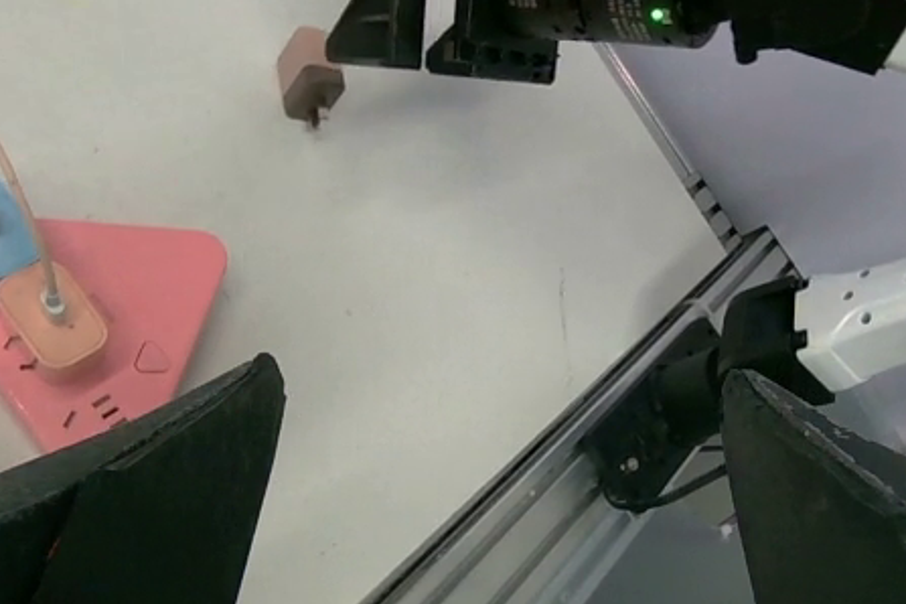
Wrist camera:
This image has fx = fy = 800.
<question>Relative to the pink power strip, is the brown plug up or down in the image?</question>
<answer>Up.</answer>
<question>Which way, left or right, should the brown plug be dragged across the image to reach the pink power strip?</question>
<answer>Left.</answer>
